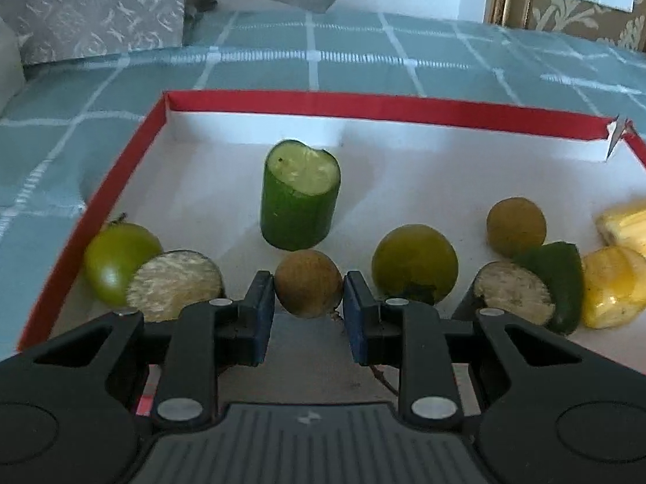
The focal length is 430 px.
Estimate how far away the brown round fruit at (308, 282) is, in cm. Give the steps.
Actual size ≈ 2.4 cm
Endpoints: (308, 250), (308, 318)
Apparent size = 318 - 250 = 68 px
Distance = focal length · actual size / apparent size = 430 · 2.4 / 68 = 15.2 cm
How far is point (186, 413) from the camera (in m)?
0.06
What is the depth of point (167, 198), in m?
0.22
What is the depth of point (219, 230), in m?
0.21
